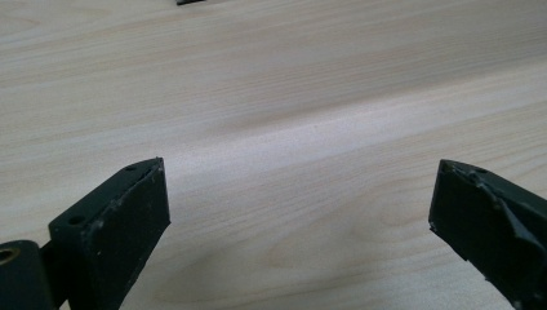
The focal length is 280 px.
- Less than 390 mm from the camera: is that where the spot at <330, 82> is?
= yes
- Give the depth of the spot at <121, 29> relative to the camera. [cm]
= 17
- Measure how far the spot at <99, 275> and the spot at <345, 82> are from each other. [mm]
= 140
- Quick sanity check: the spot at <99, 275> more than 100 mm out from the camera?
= no
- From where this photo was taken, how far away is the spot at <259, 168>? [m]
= 0.13
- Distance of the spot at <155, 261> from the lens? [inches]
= 4
